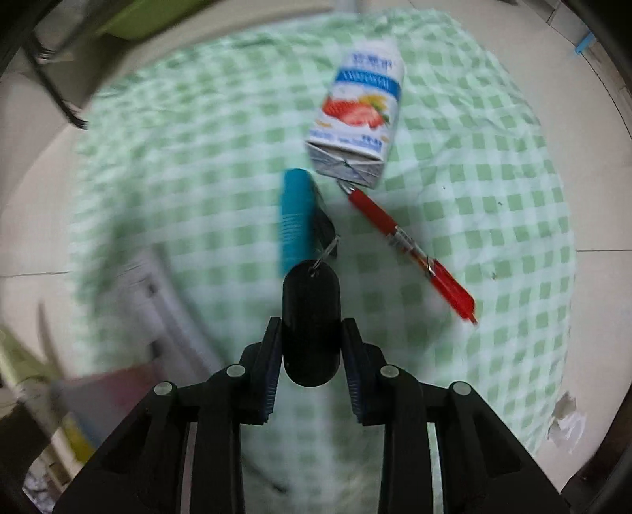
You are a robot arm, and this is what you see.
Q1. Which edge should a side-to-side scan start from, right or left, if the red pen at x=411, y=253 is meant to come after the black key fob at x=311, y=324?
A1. left

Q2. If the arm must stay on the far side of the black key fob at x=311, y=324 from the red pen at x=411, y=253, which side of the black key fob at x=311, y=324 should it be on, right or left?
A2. left

